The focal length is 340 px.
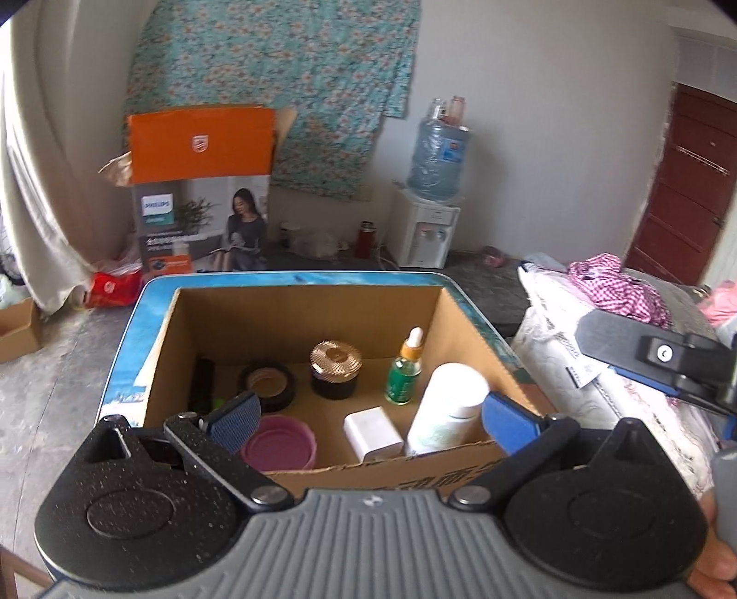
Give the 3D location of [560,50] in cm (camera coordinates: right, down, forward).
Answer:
(116.3, -161.9, 138.7)

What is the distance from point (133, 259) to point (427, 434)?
136.9 cm

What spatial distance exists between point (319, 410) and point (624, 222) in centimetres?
304.7

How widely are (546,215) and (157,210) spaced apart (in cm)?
223.8

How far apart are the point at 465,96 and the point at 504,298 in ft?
3.684

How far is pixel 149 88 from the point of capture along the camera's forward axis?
1.117 m

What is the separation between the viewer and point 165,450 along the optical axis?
82 mm

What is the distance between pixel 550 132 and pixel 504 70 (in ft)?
1.681

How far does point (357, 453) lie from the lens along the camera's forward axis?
332 mm

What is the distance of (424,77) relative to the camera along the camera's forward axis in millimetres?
1431

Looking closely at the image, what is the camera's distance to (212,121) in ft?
2.587

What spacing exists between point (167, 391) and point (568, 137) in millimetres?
2427

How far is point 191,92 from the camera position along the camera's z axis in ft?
3.949

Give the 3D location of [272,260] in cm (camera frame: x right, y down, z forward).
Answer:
(-47.5, -26.4, 160.7)

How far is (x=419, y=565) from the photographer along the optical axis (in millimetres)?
43

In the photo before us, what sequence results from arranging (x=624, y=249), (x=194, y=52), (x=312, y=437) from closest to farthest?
(x=312, y=437) < (x=194, y=52) < (x=624, y=249)

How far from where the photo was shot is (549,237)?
2.180m

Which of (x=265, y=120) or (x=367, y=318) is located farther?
(x=265, y=120)

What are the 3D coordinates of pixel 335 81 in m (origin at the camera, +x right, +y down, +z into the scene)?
(-0.172, -1.113, 1.364)

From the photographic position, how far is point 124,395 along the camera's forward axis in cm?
32.8

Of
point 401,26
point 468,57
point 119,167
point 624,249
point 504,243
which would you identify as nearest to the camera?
point 119,167

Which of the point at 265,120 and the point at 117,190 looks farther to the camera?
the point at 117,190

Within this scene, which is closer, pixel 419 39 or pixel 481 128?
pixel 419 39
